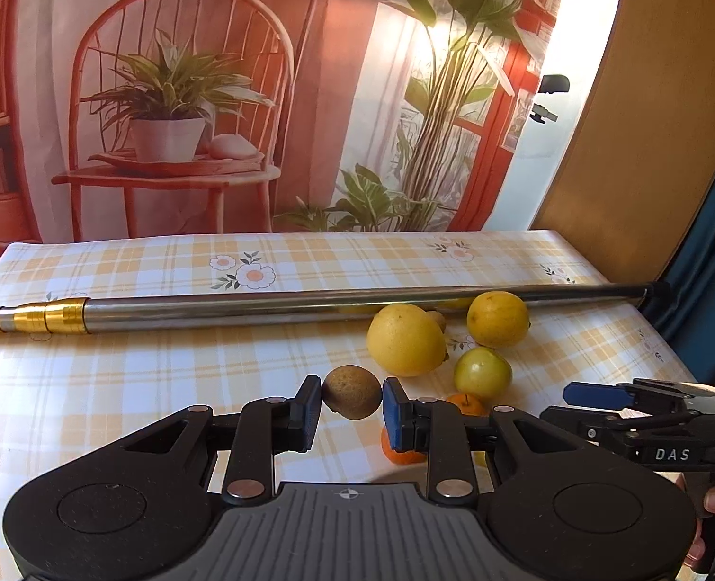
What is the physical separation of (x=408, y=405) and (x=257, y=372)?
0.171 meters

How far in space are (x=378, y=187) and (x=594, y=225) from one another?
1.509ft

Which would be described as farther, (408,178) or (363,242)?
(408,178)

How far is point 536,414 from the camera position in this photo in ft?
0.910

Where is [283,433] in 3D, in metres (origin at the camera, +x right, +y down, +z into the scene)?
(-0.022, 0.042, 0.098)

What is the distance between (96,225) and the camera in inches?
22.82

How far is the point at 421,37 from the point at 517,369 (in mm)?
568

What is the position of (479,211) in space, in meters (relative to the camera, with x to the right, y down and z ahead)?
(0.288, -0.187, 0.790)

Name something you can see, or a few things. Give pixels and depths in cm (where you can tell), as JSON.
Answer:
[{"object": "small brown round fruit", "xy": [352, 390], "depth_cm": 13.8}, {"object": "long metal pole", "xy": [262, 307], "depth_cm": 27.4}, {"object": "mandarin", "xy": [468, 403]}, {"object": "green fruit", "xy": [483, 373], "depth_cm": 25.3}]

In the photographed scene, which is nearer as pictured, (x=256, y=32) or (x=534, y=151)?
(x=256, y=32)

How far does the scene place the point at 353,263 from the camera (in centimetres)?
39.0

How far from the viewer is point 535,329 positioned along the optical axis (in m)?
0.370

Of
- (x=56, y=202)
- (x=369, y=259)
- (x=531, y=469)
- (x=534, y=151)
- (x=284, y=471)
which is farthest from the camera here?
(x=534, y=151)

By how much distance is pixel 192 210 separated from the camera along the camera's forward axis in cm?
63.1

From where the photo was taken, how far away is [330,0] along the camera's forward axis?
1.426 feet

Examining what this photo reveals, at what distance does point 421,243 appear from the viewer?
0.466 m

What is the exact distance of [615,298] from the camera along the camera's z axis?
464 millimetres

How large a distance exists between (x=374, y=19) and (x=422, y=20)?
89mm
